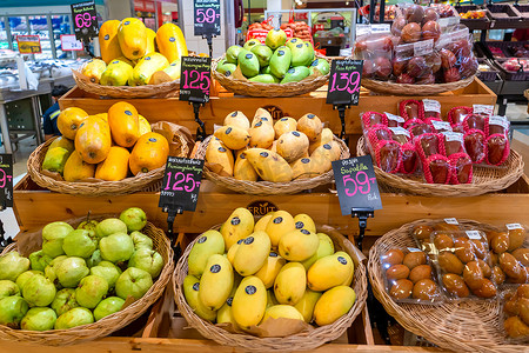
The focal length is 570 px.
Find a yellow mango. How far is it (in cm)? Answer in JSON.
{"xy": [124, 124], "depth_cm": 170.7}
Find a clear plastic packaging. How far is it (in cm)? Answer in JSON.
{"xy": [463, 265], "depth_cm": 150.6}
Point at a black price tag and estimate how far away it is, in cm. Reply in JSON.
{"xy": [356, 184], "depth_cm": 156.2}
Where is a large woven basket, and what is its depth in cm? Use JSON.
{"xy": [452, 191], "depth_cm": 157.5}
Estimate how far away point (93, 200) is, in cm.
169.5
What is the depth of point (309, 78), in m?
1.866
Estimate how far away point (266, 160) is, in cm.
156.5
